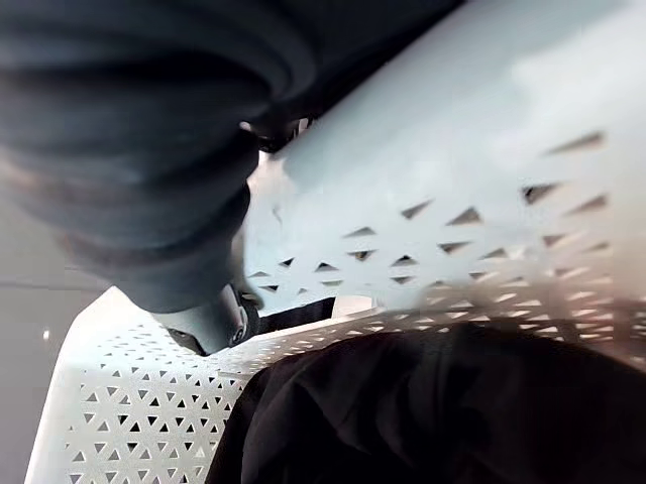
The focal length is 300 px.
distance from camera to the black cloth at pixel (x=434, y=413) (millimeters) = 107
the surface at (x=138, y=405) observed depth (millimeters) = 202
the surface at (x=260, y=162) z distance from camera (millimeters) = 71
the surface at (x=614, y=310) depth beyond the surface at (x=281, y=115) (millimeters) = 32
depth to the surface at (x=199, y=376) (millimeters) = 227
